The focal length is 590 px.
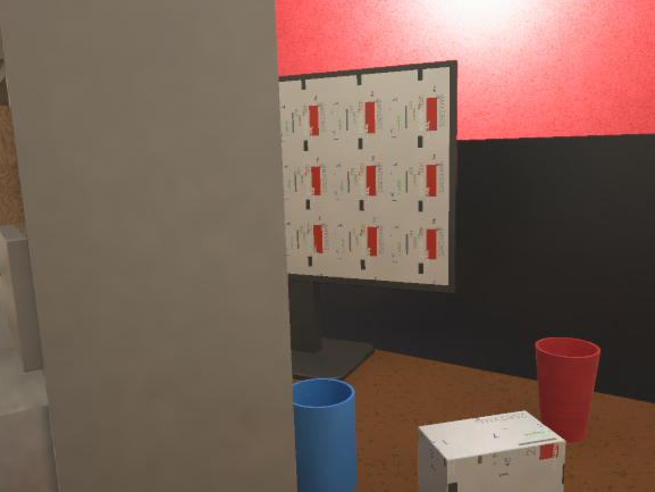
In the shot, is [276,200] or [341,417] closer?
[276,200]

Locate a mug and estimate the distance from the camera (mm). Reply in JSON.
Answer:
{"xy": [325, 440], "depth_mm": 579}

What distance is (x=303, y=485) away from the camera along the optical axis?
592 millimetres

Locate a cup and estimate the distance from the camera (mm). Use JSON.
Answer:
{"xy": [565, 384], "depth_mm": 677}

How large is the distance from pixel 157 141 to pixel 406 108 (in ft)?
1.648

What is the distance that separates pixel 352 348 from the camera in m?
1.006

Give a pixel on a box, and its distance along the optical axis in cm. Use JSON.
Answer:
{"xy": [489, 469], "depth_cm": 54.0}

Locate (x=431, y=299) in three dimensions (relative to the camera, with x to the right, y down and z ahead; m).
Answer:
(0.200, 0.102, 1.134)

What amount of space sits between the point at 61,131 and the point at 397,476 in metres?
0.478

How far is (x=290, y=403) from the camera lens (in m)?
0.499

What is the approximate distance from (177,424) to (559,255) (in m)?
0.748

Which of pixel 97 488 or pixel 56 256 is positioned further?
pixel 97 488

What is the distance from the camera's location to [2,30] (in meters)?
0.354

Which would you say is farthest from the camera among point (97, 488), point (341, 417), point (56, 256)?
point (341, 417)

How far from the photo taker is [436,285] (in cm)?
86.6

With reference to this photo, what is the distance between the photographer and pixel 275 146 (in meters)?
0.461

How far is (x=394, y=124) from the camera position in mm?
852

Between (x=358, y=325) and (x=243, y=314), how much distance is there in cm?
79.5

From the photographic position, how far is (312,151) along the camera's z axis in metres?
0.915

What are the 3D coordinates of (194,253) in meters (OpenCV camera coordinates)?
(-0.098, 0.006, 0.437)
